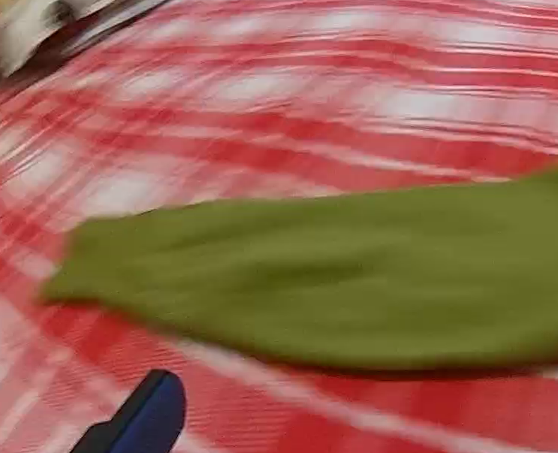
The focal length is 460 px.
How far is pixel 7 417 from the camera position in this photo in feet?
0.667

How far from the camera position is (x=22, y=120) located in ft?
1.875

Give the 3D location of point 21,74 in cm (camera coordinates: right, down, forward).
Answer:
(-53.2, -30.0, 79.3)

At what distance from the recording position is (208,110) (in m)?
0.410

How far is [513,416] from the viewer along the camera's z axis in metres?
0.145

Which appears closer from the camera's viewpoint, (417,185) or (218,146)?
(417,185)

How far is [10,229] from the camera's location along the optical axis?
1.163ft

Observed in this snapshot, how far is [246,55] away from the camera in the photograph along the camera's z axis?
503 mm

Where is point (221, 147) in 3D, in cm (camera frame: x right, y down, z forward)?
(-4.6, -6.0, 35.3)

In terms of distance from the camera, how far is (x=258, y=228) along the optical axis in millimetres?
258

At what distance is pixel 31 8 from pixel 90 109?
16.28 inches

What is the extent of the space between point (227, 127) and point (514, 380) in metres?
0.294

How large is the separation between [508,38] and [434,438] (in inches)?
16.09

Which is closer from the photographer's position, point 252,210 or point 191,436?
point 191,436

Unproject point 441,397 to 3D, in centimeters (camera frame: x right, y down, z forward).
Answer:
(6.0, 6.6, 16.1)

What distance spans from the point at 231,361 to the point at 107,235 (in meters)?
0.138

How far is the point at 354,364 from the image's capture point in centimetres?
17.8

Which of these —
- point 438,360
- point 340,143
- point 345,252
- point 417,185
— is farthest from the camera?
point 340,143

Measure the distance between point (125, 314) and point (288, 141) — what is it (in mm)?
172

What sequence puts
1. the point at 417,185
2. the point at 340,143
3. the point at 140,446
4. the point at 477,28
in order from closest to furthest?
the point at 140,446
the point at 417,185
the point at 340,143
the point at 477,28

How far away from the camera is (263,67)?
0.462 metres

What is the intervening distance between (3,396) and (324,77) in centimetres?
35.8

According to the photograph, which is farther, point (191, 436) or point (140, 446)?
point (191, 436)
